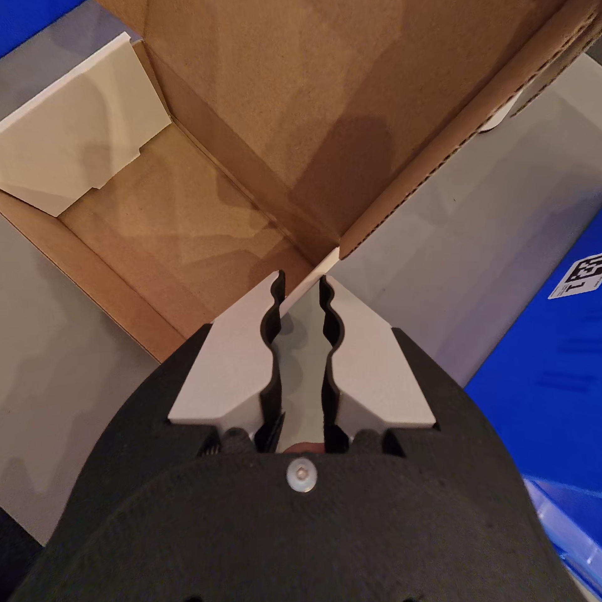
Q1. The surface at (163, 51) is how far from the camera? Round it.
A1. Maybe 5 inches.

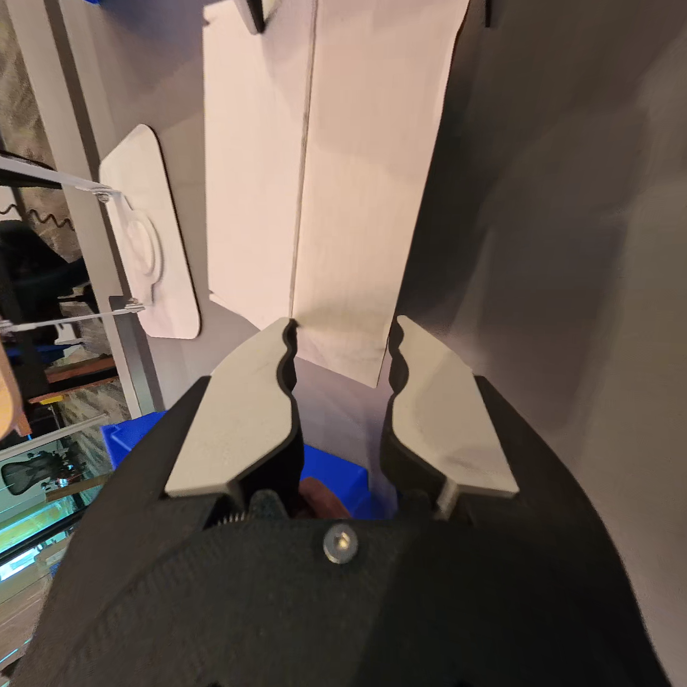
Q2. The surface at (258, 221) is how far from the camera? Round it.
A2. Maybe 6 inches.

